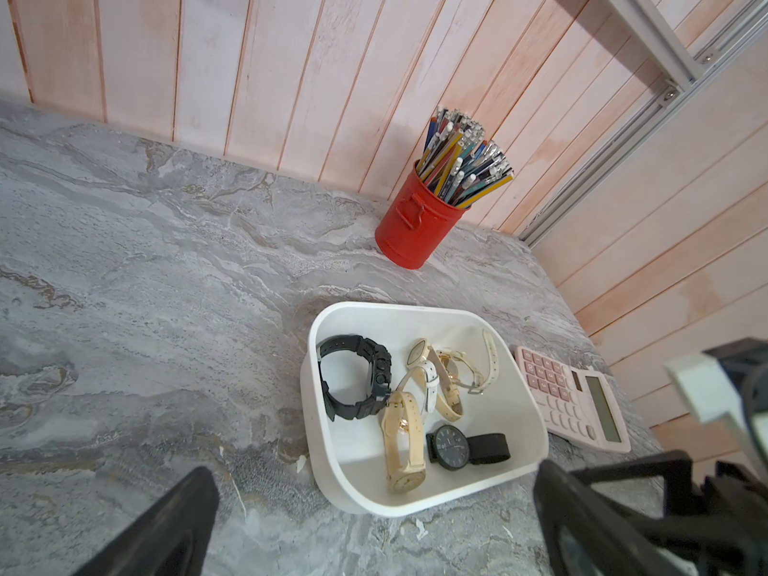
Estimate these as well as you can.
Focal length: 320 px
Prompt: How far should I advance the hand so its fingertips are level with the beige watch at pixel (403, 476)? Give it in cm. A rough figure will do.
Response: 11 cm

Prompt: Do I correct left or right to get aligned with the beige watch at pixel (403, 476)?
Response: right

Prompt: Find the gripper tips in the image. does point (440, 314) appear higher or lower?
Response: higher

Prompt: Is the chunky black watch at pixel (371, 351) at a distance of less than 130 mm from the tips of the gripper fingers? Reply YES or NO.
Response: NO

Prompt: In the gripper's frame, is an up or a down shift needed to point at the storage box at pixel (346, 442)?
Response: down

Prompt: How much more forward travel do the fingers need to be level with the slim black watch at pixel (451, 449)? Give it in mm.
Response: 157 mm

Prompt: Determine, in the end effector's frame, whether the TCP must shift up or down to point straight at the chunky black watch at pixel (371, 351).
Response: down

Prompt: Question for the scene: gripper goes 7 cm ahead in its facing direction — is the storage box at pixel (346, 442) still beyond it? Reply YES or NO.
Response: YES

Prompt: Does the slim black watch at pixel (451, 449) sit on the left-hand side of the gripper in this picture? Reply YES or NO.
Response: NO

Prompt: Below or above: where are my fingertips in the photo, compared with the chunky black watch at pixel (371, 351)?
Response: below

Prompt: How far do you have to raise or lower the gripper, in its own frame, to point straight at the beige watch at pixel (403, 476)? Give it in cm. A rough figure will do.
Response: down: 16 cm

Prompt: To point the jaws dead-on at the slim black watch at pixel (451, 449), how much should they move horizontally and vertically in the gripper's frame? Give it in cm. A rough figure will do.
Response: right: 8 cm / down: 18 cm

